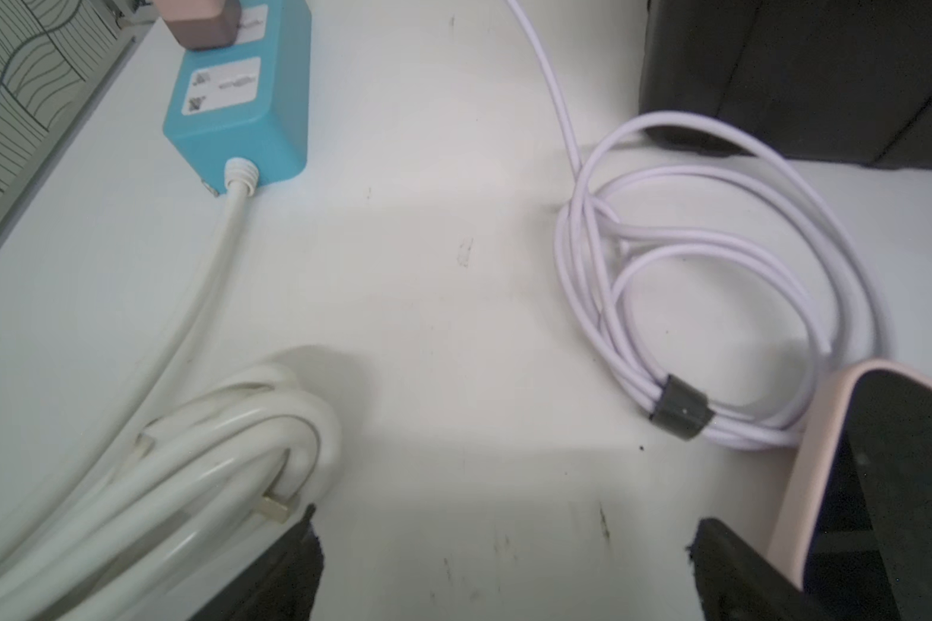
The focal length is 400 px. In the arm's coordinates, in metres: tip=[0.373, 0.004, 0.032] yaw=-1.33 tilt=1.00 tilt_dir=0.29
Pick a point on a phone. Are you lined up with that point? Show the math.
Phone: pixel (928, 534)
Spot straight below the gripper: (514, 544)
Gap right in the picture ≈ 0.098 m
Gap up in the picture ≈ 0.001 m
Picture right, in the arm's axes = (cos(yaw), sin(yaw)) = (cos(-1.33), sin(-1.33)) = (0.238, -0.971)
Picture up, in the arm's axes = (-sin(yaw), cos(yaw)) = (0.971, 0.238)
Move = gap right × picture right + gap up × picture up = 0.098 × (0.238, -0.971) + 0.001 × (0.971, 0.238) = (0.024, -0.095) m
New position = tip + move = (0.373, 0.004) + (0.024, -0.095) = (0.397, -0.091) m
Length of the move = √(0.024² + (-0.095)²) = 0.098 m
Lined up (within 0.02 m)? 0.098 ≥ 0.02, so no
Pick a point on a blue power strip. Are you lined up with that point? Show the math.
Blue power strip: pixel (239, 101)
Spot straight below the gripper: (514, 544)
Gap right in the picture ≈ -0.119 m
Gap up in the picture ≈ 0.163 m
Picture right, in the arm's axes = (cos(yaw), sin(yaw)) = (cos(-1.33), sin(-1.33)) = (0.238, -0.971)
Picture up, in the arm's axes = (-sin(yaw), cos(yaw)) = (0.971, 0.238)
Move = gap right × picture right + gap up × picture up = -0.119 × (0.238, -0.971) + 0.163 × (0.971, 0.238) = (0.130, 0.154) m
New position = tip + move = (0.373, 0.004) + (0.130, 0.154) = (0.503, 0.158) m
Length of the move = √(0.130² + 0.154²) = 0.202 m
Lined up (within 0.02 m)? 0.202 ≥ 0.02, so no
